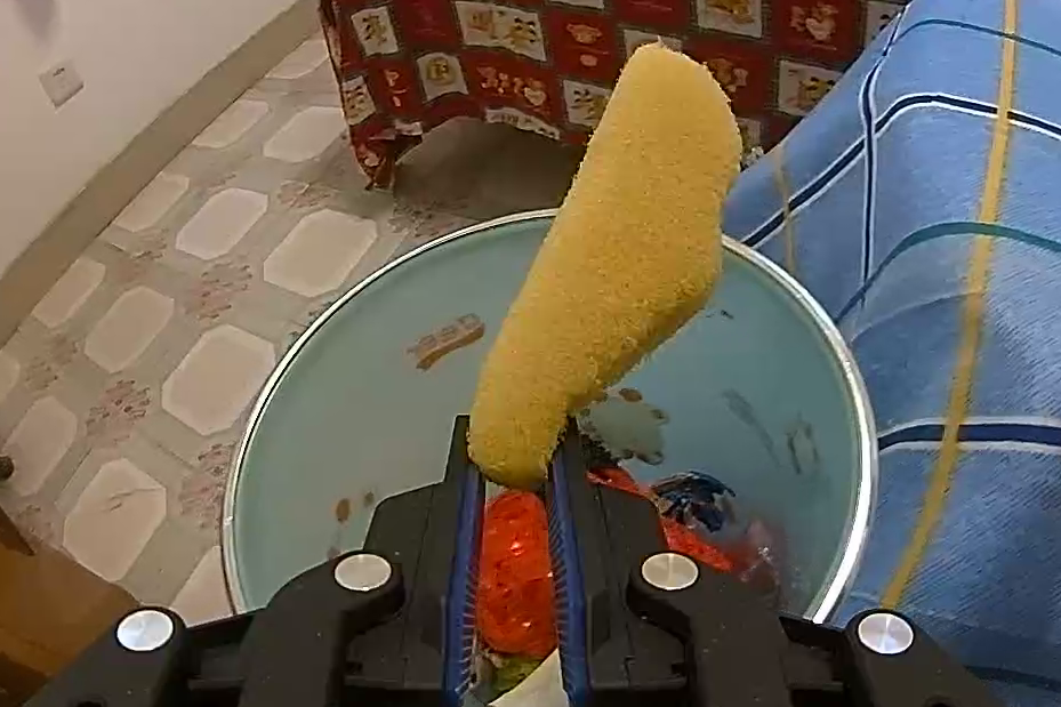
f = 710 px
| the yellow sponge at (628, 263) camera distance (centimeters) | 11 |
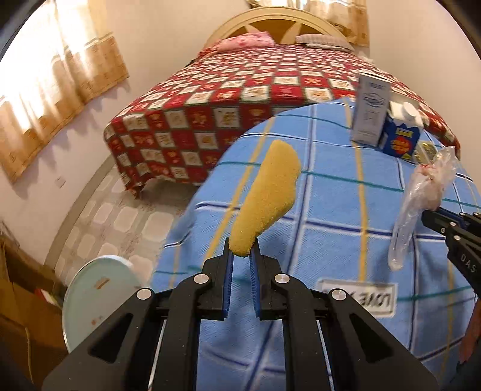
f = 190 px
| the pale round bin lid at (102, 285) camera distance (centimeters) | 24 |
